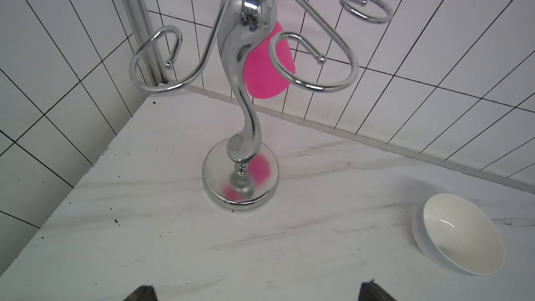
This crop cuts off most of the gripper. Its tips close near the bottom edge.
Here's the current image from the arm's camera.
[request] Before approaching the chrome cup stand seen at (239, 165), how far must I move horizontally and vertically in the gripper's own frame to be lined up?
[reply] To center the chrome cup stand seen at (239, 165) on the tool axis, the gripper moves 1.8cm left and 7.2cm down.
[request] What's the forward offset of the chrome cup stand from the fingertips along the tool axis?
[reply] Ignoring sideways offset, the chrome cup stand is ahead of the fingertips along the approach axis by 27.8cm.
